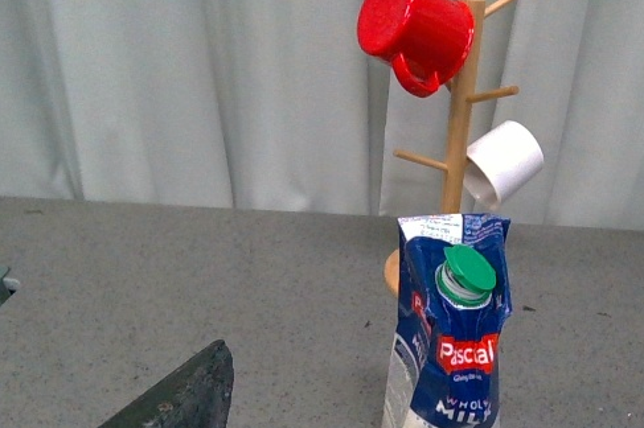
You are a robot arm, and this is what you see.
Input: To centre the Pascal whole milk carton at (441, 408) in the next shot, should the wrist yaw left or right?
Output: Right.
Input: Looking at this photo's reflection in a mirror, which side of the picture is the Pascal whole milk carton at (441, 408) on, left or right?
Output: Left.
